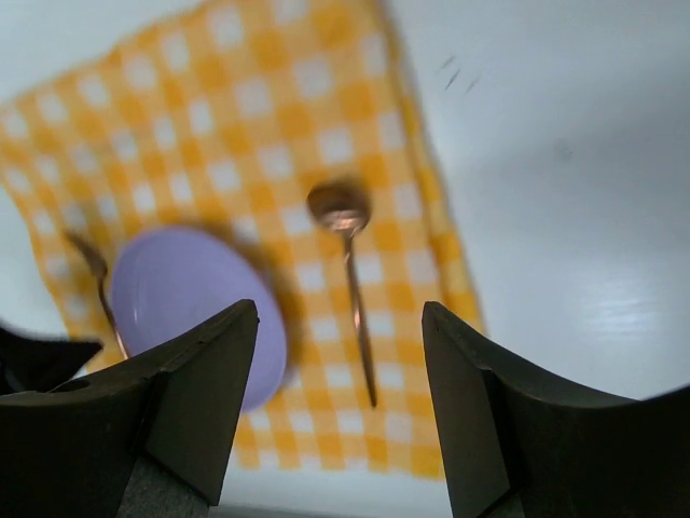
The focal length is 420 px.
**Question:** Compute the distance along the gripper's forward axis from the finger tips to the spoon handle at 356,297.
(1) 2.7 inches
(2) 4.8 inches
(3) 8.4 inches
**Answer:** 2

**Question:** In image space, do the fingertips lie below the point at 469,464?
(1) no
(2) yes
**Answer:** 1

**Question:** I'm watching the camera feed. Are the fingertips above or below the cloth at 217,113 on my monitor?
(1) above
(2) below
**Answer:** 2

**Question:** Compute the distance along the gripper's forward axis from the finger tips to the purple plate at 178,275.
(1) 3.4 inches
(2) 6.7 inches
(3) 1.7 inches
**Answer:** 2

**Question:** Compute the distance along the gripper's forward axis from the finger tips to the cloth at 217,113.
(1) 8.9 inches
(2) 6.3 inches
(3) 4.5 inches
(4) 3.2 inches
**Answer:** 1

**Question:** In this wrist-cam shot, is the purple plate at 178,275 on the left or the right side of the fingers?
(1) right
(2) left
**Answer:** 2

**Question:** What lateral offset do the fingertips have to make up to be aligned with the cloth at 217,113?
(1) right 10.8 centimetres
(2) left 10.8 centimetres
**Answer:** 2

